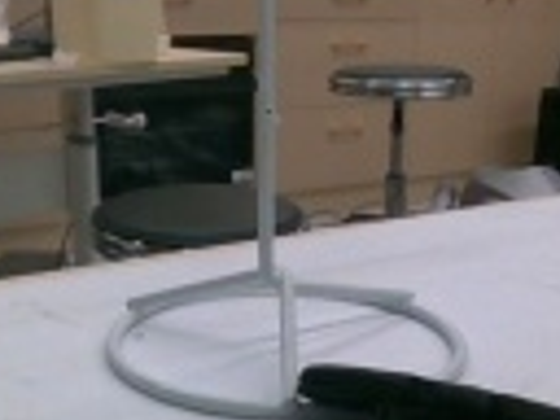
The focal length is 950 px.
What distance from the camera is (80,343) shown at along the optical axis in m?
0.368

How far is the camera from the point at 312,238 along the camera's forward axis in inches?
20.57

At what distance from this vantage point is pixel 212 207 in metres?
1.407

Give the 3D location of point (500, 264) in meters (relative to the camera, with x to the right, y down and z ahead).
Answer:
(0.110, 0.028, 0.481)

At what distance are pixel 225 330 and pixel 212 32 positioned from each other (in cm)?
243.4

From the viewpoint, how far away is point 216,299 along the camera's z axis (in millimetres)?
421

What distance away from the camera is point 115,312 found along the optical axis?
15.84 inches

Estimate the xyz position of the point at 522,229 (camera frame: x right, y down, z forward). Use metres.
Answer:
(0.138, 0.013, 0.552)

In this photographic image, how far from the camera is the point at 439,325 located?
15.21 inches

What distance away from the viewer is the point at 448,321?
1.276 ft

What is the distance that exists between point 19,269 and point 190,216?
49.90 inches

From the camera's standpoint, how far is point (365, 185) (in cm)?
327.6

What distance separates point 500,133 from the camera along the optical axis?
3.546 metres

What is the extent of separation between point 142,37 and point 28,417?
143.8 cm

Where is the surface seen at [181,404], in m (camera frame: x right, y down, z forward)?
(-0.033, 0.065, 0.312)
